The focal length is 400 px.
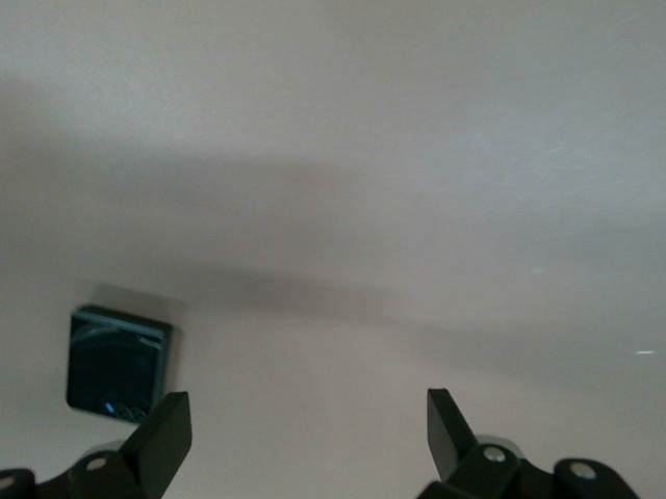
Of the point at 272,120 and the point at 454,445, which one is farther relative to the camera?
the point at 272,120

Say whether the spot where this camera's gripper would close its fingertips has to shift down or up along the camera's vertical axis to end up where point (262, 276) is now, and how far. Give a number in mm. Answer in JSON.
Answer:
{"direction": "up", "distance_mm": 42}

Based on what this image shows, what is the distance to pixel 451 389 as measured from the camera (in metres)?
0.29

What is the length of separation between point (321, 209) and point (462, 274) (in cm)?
10.7

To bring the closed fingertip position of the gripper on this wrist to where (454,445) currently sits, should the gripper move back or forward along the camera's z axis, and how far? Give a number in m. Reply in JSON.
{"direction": "back", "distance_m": 0.050}

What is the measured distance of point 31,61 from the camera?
0.27m

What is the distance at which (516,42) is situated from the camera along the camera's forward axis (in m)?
0.25

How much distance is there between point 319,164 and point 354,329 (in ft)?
0.39

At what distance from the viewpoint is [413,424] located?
0.30 meters

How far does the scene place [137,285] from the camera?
29.9cm

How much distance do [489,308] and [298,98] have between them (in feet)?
0.64

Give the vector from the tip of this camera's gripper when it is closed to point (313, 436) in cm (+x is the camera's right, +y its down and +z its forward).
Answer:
(-0.6, 8.4, 14.9)

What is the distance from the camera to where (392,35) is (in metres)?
0.25

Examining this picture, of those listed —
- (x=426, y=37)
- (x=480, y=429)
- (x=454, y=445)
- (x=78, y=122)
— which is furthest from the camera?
(x=480, y=429)

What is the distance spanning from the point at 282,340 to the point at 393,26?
0.738 ft

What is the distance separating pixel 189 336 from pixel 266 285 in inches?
2.91

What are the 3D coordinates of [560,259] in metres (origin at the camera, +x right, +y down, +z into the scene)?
(0.152, 0.006, 0.270)

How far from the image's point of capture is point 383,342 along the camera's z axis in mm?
292

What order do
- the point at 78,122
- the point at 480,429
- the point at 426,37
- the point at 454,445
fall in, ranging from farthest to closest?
the point at 480,429 → the point at 78,122 → the point at 426,37 → the point at 454,445

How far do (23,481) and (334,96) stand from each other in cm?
23.8

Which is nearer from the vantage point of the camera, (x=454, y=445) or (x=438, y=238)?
(x=454, y=445)

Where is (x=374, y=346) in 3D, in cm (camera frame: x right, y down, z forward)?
(2.8, 7.0, 29.4)

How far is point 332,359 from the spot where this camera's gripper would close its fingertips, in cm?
13.6

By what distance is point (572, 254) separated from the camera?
0.883 ft

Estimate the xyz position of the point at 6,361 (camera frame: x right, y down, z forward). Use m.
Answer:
(-0.265, 0.089, 0.321)

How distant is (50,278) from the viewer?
30.3cm
